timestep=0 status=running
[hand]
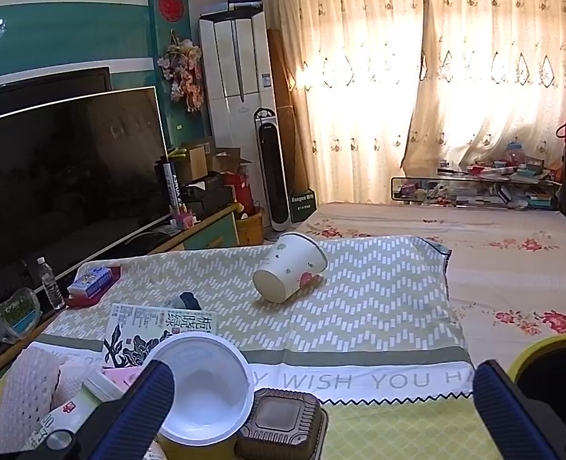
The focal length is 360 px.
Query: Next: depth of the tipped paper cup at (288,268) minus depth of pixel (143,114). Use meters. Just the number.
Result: -1.57
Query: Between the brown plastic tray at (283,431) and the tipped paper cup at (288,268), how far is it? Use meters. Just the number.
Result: 0.24
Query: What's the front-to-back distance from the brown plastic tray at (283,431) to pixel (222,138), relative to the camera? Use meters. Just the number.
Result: 2.44
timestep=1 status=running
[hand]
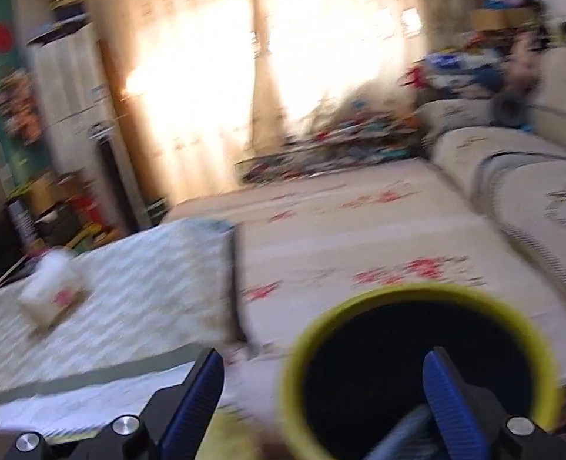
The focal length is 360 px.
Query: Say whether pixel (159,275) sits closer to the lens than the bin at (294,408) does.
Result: no
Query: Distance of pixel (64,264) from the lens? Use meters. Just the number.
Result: 0.39
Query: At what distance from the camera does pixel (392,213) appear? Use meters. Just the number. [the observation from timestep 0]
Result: 2.39
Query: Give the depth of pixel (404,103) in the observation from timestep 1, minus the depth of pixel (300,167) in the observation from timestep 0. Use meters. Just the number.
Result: -0.44
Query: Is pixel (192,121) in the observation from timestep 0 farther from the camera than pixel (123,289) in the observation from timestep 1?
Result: yes
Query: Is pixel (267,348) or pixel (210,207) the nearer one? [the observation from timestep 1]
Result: pixel (267,348)
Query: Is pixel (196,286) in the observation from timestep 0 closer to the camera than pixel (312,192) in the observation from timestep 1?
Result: yes
